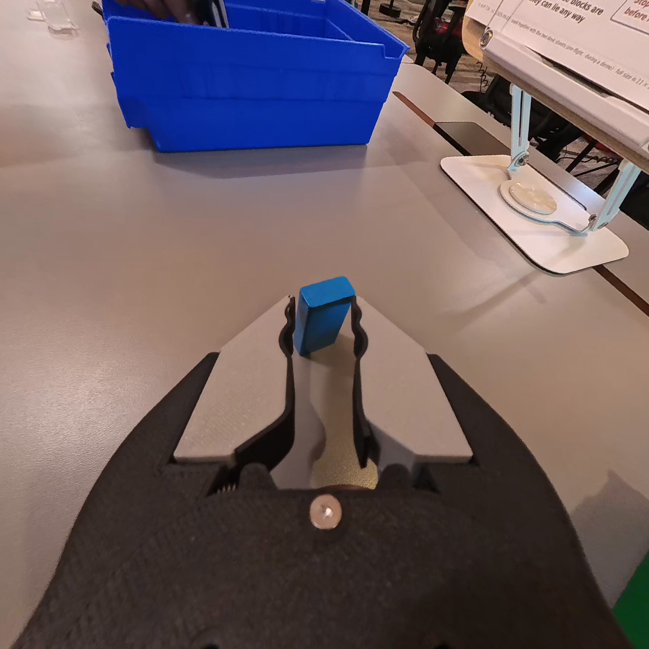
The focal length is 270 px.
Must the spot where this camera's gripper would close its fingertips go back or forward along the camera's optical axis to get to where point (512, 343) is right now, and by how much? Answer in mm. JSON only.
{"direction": "forward", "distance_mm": 80}

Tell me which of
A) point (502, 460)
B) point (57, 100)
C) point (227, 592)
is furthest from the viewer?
point (57, 100)

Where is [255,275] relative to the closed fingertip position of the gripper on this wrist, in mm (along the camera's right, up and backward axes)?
(-57, 26, -73)

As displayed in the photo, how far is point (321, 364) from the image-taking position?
19.3cm

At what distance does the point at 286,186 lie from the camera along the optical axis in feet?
0.98

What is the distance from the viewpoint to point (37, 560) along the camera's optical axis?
120 millimetres

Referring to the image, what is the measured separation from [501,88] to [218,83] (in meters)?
2.21

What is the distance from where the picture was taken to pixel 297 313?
169mm

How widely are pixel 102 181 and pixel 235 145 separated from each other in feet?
0.46

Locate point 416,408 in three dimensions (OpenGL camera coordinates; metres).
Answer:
(0.025, -0.023, -0.074)

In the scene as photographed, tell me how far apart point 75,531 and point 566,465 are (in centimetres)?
25.4

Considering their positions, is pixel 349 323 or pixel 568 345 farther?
pixel 568 345

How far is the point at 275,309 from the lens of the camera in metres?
0.12

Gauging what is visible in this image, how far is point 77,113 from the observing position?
0.997 ft

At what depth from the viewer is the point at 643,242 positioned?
0.37 m

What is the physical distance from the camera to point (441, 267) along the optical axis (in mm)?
270

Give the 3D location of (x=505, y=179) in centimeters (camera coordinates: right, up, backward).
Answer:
(25.7, 20.5, -38.6)

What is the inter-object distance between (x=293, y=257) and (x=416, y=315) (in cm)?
11.9

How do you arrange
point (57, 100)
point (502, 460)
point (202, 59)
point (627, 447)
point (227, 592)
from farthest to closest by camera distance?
point (57, 100), point (202, 59), point (627, 447), point (502, 460), point (227, 592)

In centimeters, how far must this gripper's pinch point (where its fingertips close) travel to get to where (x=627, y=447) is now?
24.8

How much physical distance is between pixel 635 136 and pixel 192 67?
0.35 meters

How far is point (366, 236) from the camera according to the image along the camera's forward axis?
0.907ft

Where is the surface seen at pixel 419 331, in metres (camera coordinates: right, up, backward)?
(0.078, -0.006, -0.223)

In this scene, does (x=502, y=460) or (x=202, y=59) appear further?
(x=202, y=59)

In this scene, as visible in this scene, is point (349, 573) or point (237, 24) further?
point (237, 24)

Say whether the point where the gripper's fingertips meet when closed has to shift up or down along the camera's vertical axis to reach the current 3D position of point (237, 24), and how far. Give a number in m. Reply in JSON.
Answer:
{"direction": "up", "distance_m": 0.390}

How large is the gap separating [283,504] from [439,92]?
2.468 ft
